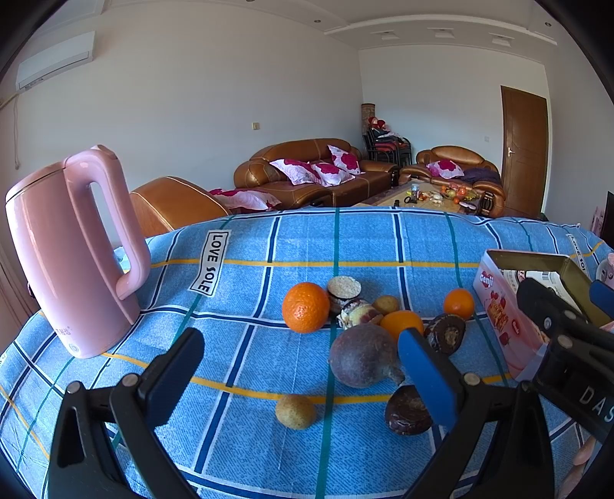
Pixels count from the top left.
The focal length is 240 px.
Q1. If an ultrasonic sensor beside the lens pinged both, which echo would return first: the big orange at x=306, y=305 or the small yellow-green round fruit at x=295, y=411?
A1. the small yellow-green round fruit

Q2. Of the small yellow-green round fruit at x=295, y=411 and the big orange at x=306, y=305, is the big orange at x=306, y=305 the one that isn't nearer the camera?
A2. yes

